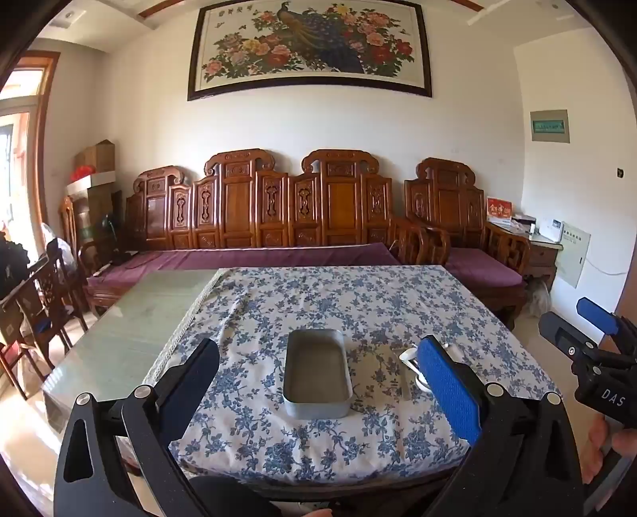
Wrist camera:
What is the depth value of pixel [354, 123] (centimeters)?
152.9 centimeters.
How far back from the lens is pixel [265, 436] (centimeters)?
It's roughly 33.5 centimeters from the lens.
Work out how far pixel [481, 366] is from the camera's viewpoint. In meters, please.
0.459 meters from the camera.
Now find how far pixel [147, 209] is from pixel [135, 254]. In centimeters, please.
approx 37.8 centimeters
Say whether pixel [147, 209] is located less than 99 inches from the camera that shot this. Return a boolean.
true
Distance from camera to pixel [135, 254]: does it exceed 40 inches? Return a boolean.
true
